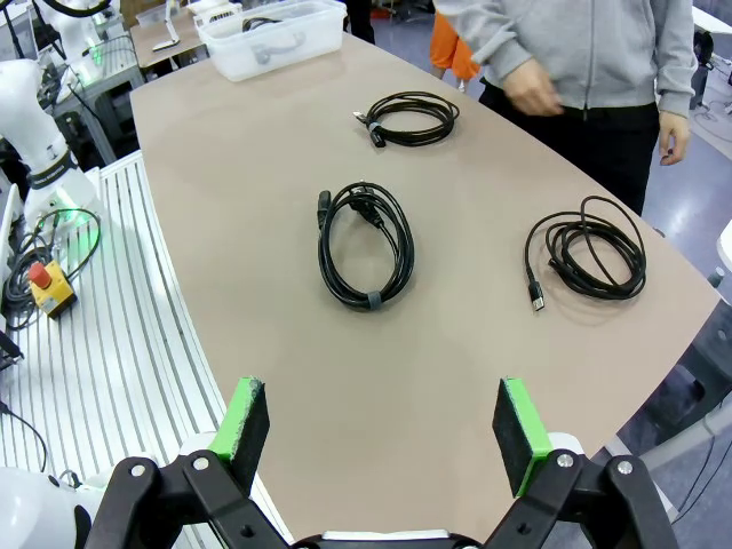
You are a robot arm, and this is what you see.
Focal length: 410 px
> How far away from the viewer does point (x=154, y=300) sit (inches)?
25.9 in.
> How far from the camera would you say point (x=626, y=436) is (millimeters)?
1105 mm.
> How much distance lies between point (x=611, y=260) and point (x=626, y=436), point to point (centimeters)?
98.2 cm.
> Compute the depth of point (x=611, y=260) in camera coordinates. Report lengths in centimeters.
47.1 cm.
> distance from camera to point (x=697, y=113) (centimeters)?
254.2 cm.
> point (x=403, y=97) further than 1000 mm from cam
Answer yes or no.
No.
